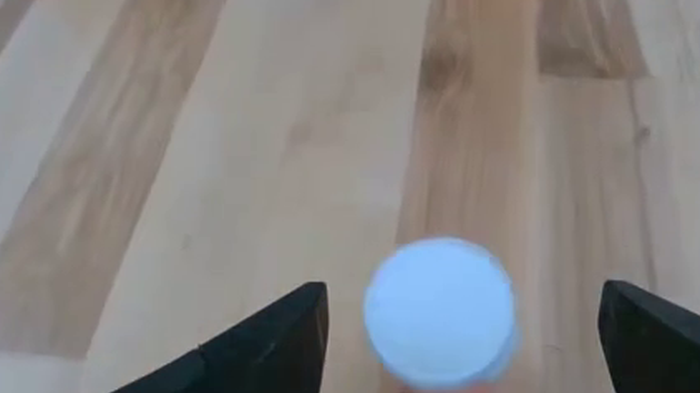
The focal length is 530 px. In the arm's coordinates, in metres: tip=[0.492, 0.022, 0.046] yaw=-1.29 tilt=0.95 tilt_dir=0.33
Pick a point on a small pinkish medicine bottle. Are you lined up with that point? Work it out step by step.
Small pinkish medicine bottle: pixel (440, 300)
Spot straight below the gripper: (466, 303)
Gap right in the picture ≈ -0.005 m
Gap up in the picture ≈ -0.007 m
Picture right, in the arm's axes = (cos(yaw), sin(yaw)) = (cos(-1.29), sin(-1.29)) = (0.277, -0.961)
Picture up, in the arm's axes = (-sin(yaw), cos(yaw)) = (0.961, 0.277)
Move = gap right * picture right + gap up * picture up = -0.005 * (0.277, -0.961) + (-0.007) * (0.961, 0.277) = (-0.008, 0.003) m
Target = tip + move = (0.492, 0.022) + (-0.008, 0.003) = (0.484, 0.025) m
Length of the move = sqrt((-0.008)^2 + 0.003^2) = 0.009 m
Lined up (within 0.02 m)? 0.009 < 0.02, so yes
